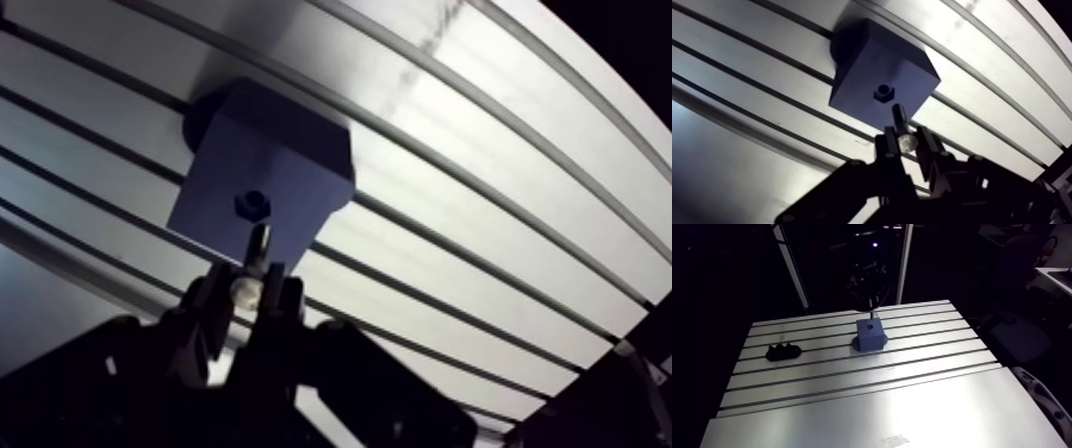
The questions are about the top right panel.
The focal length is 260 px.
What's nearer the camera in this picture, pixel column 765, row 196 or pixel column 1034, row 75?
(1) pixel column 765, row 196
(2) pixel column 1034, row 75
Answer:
(2)
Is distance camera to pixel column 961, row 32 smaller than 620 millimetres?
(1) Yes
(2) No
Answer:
(1)
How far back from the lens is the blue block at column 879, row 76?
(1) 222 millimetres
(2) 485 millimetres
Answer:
(1)
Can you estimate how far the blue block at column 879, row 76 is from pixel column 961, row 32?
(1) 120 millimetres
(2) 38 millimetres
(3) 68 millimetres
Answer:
(1)
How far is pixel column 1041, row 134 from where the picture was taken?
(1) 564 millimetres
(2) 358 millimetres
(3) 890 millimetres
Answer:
(2)
